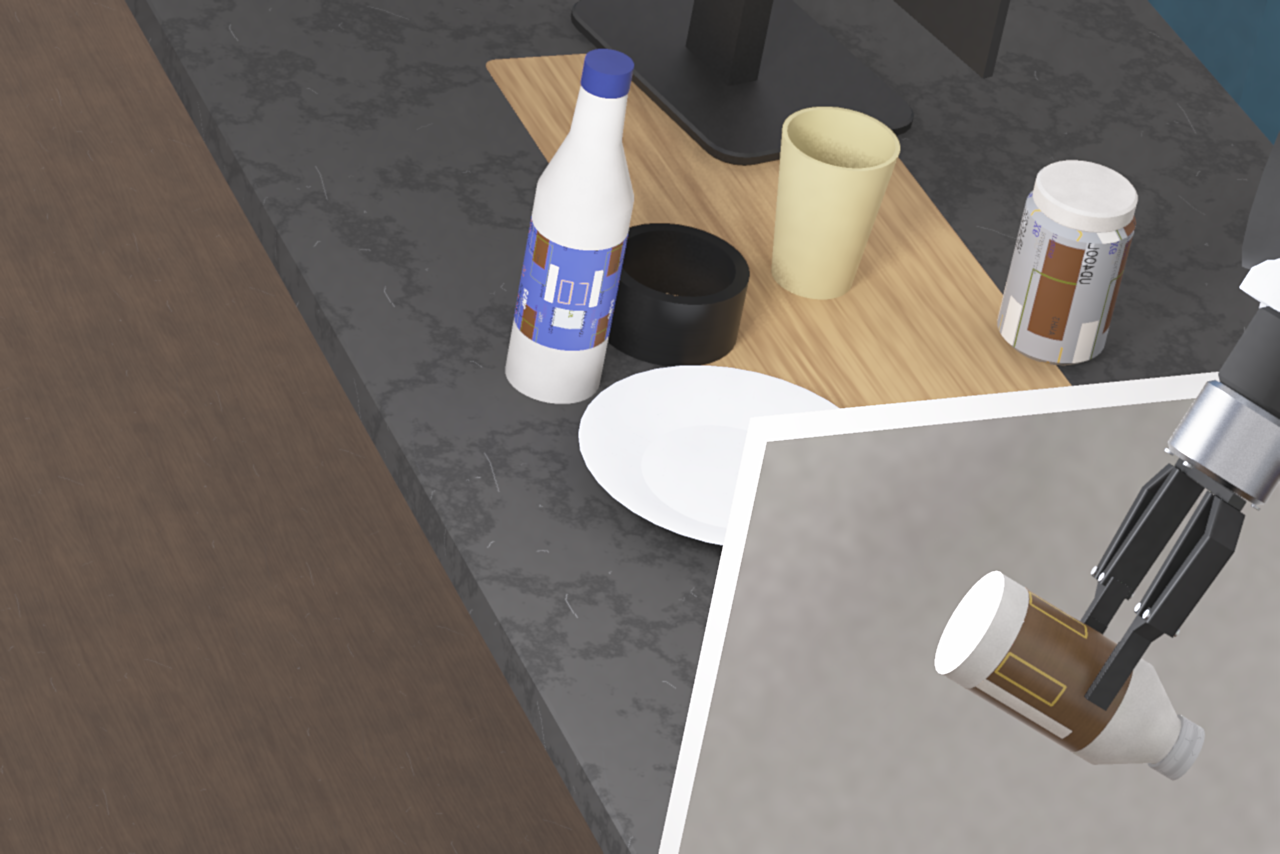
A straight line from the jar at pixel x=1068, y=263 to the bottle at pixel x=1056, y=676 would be 0.77 m long.
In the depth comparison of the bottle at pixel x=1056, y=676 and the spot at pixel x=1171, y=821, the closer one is the bottle at pixel x=1056, y=676.
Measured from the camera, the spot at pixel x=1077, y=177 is 3.06 m away.
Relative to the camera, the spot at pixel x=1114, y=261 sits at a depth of 3.05 m.
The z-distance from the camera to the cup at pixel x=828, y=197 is 3.06 m.
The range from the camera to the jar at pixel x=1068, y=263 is 3.04 m.
